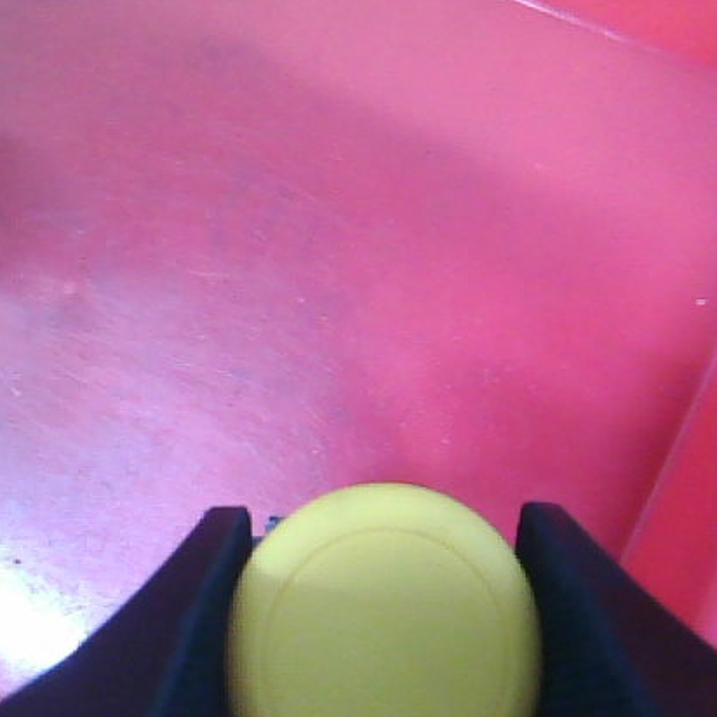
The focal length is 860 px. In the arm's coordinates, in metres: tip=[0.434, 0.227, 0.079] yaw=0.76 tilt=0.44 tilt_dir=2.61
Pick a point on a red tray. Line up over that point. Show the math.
Red tray: at (580, 235)
Where the gripper would land: (382, 568)
Error right in the image ≈ 0.037 m
Error up in the image ≈ 0.065 m
Image right, in the arm's axes = (cos(yaw), sin(yaw)) = (cos(0.76), sin(0.76)) = (0.725, 0.689)
Image up, in the arm's axes = (-sin(yaw), cos(yaw)) = (-0.689, 0.725)
Move = error right * image right + error up * image up = 0.037 * (0.725, 0.689) + 0.065 * (-0.689, 0.725) = (-0.018, 0.073) m
New position = tip + move = (0.434, 0.227) + (-0.018, 0.073) = (0.416, 0.300) m
Length of the move = sqrt((-0.018)^2 + 0.073^2) = 0.075 m
Already lined up (within 0.02 m)? 0.075 >= 0.02, so no
